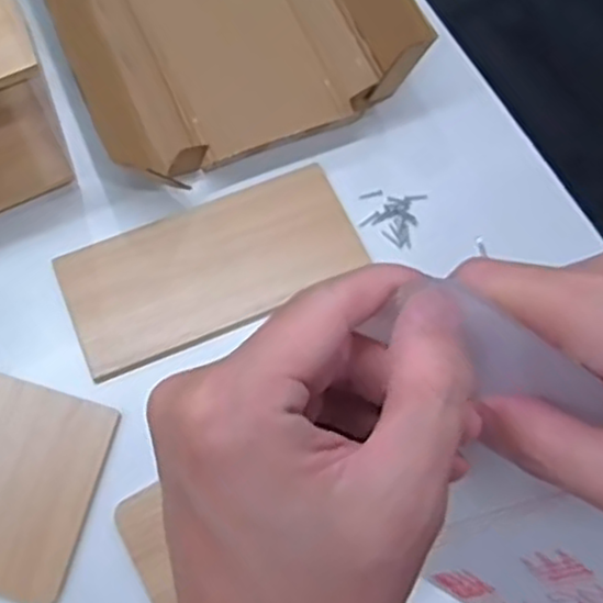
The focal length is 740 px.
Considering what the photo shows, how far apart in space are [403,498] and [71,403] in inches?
25.13

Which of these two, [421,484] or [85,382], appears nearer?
[421,484]

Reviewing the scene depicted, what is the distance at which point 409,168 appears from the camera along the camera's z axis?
36.40 inches

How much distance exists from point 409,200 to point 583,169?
1.05 m

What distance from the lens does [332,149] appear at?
0.92m

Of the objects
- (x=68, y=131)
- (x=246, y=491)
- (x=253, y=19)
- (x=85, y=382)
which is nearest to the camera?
(x=246, y=491)

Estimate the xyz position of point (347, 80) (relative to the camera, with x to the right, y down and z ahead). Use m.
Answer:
(0.057, -0.281, 0.939)

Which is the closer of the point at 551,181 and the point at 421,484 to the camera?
the point at 421,484

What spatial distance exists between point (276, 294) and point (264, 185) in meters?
0.14

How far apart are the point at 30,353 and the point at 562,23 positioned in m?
1.58

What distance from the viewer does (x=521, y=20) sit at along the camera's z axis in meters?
1.84

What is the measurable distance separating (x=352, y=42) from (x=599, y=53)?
111.3 cm

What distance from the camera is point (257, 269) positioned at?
2.747ft

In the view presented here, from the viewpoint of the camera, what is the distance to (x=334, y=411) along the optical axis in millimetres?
253

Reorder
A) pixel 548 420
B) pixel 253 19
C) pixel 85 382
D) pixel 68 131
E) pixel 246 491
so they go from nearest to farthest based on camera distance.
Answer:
pixel 246 491
pixel 548 420
pixel 85 382
pixel 68 131
pixel 253 19

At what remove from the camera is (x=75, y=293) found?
2.687 feet

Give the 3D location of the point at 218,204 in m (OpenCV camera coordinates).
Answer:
(-0.098, -0.113, 0.856)

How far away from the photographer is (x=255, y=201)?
34.11 inches

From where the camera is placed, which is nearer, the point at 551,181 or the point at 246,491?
the point at 246,491

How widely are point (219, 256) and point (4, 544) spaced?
371 millimetres

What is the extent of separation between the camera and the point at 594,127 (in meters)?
1.78

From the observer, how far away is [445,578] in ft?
1.19

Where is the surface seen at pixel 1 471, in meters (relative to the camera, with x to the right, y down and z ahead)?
(-0.308, 0.175, 0.745)
